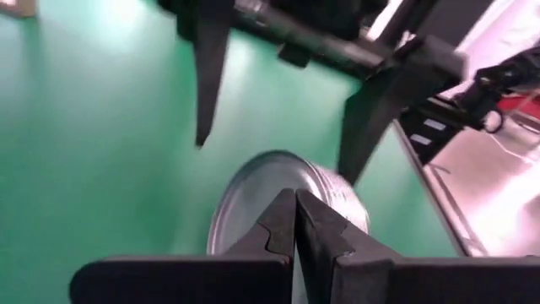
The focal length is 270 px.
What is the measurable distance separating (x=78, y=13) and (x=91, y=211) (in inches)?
11.82

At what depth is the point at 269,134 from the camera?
0.973 feet

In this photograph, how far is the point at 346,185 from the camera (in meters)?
0.128

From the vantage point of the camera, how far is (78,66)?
0.846 ft

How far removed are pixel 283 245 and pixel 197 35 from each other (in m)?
0.114

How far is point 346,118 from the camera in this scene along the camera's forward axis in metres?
0.182

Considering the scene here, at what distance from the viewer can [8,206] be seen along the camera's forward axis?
0.484ft

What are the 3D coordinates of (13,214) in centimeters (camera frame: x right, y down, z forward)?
(-14.0, 3.2, 14.6)

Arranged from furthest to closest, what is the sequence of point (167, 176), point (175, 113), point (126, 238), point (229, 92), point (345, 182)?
point (229, 92)
point (175, 113)
point (167, 176)
point (126, 238)
point (345, 182)

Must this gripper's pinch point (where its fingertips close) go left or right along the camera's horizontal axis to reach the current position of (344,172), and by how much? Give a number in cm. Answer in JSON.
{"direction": "right", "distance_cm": 3.1}

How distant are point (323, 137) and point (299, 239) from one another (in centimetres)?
26.2

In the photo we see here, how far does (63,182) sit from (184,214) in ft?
0.250

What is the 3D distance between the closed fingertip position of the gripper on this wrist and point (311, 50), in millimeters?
104

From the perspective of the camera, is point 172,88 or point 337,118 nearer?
point 172,88

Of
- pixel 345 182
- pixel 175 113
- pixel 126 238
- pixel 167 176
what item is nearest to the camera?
pixel 345 182

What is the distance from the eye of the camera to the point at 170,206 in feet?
0.609

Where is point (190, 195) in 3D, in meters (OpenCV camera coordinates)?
(-0.060, 0.029, 0.198)

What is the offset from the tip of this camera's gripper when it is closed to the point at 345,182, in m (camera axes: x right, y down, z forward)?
(0.025, -0.006, 0.020)

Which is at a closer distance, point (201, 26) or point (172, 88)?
point (201, 26)

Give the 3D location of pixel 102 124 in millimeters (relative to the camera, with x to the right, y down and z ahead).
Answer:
(-135, -24, 216)

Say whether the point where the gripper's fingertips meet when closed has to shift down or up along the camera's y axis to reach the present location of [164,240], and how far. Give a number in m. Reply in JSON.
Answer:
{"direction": "down", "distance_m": 0.033}

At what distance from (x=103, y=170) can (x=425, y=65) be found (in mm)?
213

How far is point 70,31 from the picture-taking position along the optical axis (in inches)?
11.69

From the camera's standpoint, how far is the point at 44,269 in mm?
133

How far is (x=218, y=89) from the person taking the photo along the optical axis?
13.6 cm

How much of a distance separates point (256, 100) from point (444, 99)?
45.9 cm

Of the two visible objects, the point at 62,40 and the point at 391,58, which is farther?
the point at 62,40
